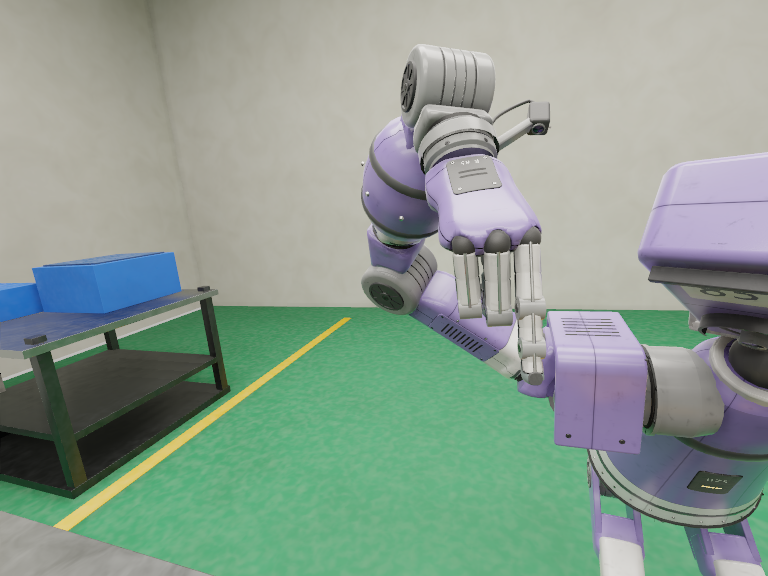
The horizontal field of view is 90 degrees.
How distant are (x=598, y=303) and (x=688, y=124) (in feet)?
6.176

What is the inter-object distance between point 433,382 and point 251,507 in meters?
1.486

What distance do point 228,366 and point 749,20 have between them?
5.492m

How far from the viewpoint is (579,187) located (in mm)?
3997

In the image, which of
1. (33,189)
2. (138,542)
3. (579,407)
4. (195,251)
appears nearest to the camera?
(579,407)

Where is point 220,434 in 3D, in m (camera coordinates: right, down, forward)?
(-1.025, 0.919, 2.392)

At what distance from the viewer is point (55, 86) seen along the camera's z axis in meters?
4.097

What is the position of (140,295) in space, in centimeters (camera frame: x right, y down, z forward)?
(-153.8, 4.7, 240.9)

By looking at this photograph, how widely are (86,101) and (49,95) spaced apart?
1.257ft

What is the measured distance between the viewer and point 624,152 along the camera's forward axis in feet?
12.474

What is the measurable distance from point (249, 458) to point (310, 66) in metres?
4.408

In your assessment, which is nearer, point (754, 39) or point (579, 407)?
point (579, 407)

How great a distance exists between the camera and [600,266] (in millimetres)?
4103

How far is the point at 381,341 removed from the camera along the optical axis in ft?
12.421

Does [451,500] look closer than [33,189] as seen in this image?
Yes

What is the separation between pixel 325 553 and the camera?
1.502 m

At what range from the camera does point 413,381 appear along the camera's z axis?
288.3cm

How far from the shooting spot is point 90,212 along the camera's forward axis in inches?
174.14

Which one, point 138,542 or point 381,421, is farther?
point 381,421

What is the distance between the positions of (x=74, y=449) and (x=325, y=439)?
1.262 meters

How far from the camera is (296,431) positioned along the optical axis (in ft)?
7.727

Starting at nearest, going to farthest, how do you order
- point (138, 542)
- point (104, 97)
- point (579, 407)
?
point (579, 407) < point (138, 542) < point (104, 97)

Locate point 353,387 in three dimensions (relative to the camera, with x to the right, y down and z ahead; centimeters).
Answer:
(-22.9, 74.8, 286.8)
